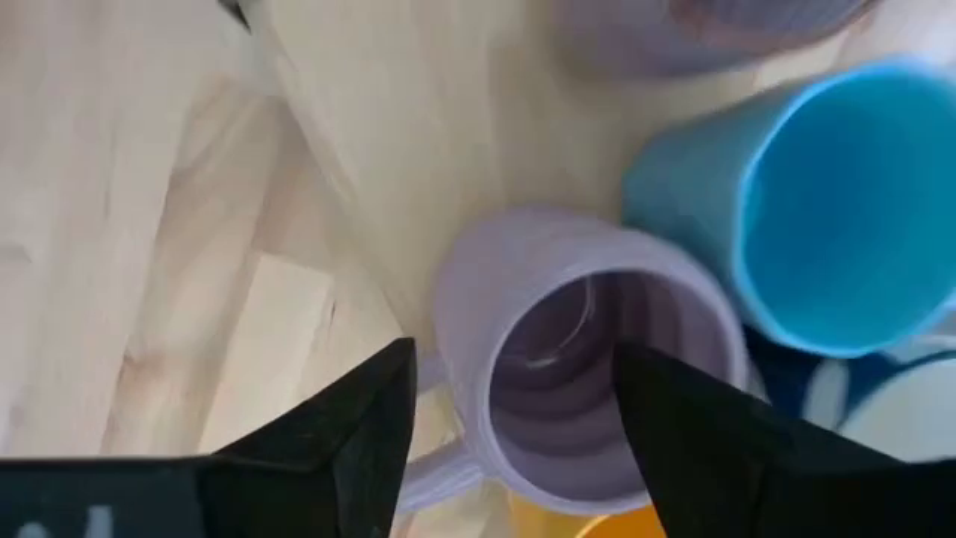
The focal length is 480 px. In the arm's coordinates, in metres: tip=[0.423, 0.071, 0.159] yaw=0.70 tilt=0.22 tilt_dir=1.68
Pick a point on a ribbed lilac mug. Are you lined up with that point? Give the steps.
Ribbed lilac mug: pixel (559, 283)
Spot straight below the gripper: (496, 316)
Offset right in the picture ≈ 0.018 m
Offset up in the picture ≈ 0.009 m
Picture right, in the arm's axes = (cos(yaw), sin(yaw)) = (cos(0.70), sin(0.70)) = (0.765, 0.644)
Picture up, in the arm's axes = (-sin(yaw), cos(yaw)) = (-0.644, 0.765)
Move = offset right × picture right + offset up × picture up = 0.018 × (0.765, 0.644) + 0.009 × (-0.644, 0.765) = (0.008, 0.018) m
Target = tip + move = (0.423, 0.071) + (0.008, 0.018) = (0.431, 0.089) m
Length of the move = √(0.008² + 0.018²) = 0.01970 m
Lined up (within 0.02 m)? 0.01970 < 0.02, so yes
